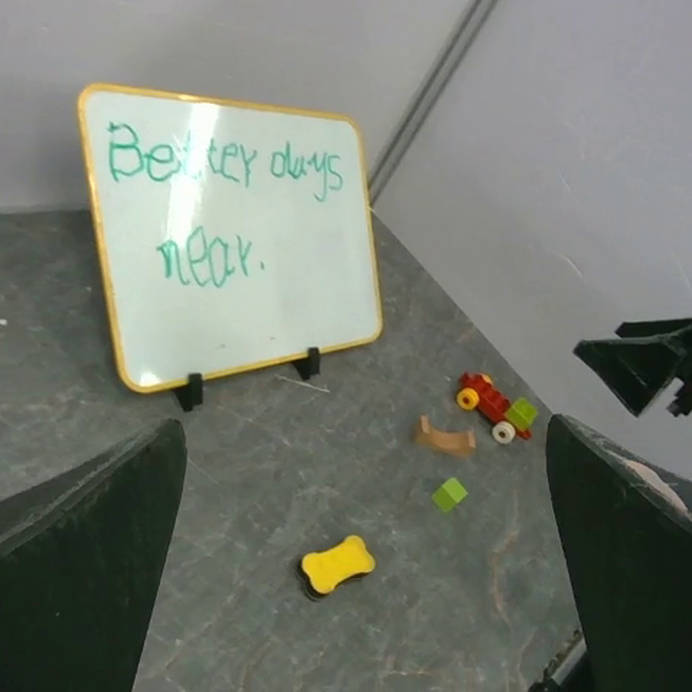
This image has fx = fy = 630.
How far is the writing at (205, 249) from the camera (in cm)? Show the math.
Real span ≈ 6.4 cm
Endpoints: (196, 227), (221, 287)
Span in the image = √((221 − 196)² + (287 − 227)²) = 65 px
Depth = focal length × real span ÷ span in the image = 630 × 6.4 ÷ 65 = 62.0 cm
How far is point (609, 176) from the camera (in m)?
0.85
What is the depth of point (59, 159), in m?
0.70
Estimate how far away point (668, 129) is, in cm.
79.3
